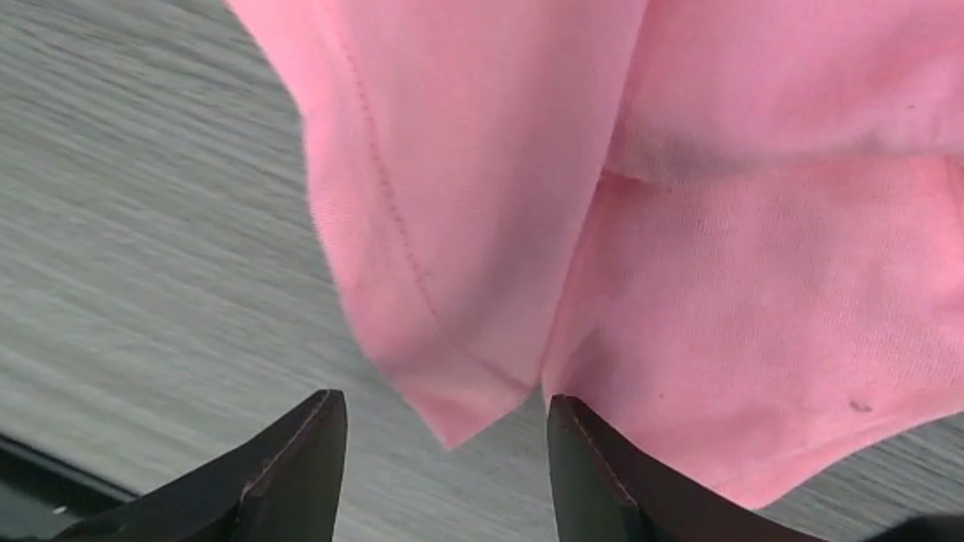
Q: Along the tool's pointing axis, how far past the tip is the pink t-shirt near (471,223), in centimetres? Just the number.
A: 2.0
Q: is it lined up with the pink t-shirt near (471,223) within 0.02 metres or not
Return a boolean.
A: false
